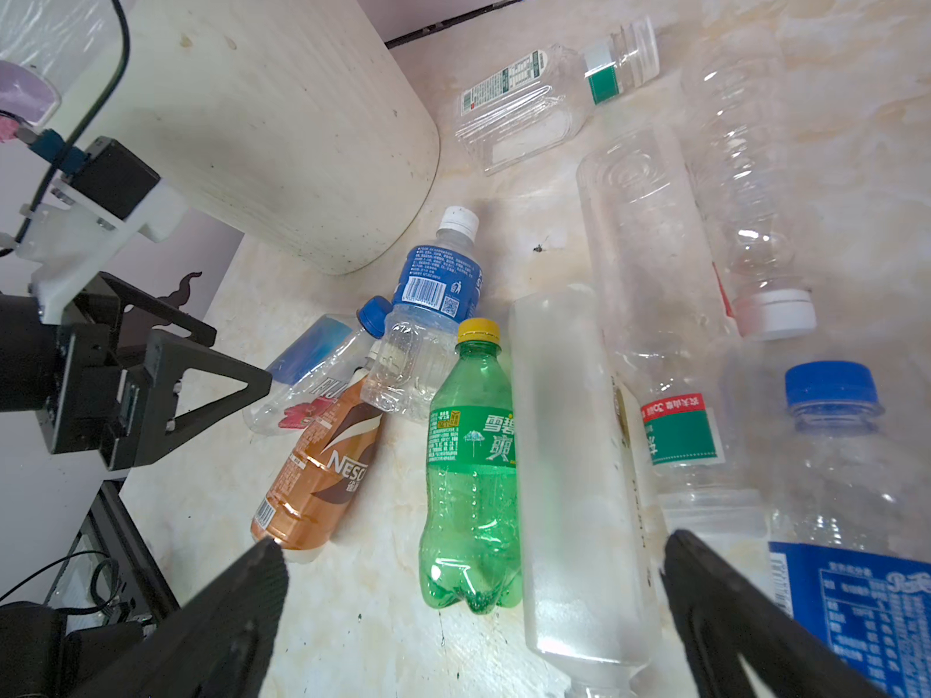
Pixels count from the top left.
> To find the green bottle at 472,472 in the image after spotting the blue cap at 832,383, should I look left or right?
Left.
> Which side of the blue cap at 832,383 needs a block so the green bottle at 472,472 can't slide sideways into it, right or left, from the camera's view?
Left.
